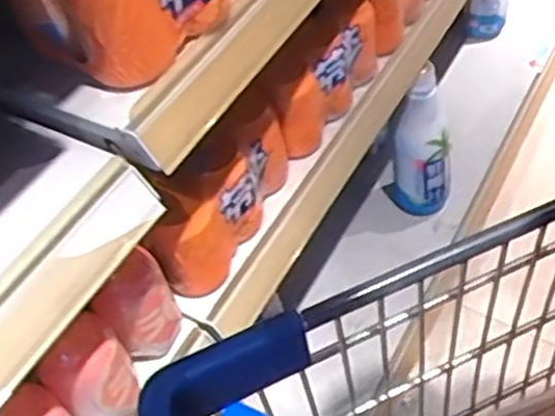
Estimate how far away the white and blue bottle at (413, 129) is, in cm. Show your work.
Opposite edges: (433, 65), (403, 211)
Physical span ≈ 22.9 cm
Span in pixels = √((433 − 403)² + (211 − 65)²) = 149 px
Focal length ≈ 750 px
Depth = focal length × physical span / span in pixels = 750 × 22.9 / 149 = 115.3 cm
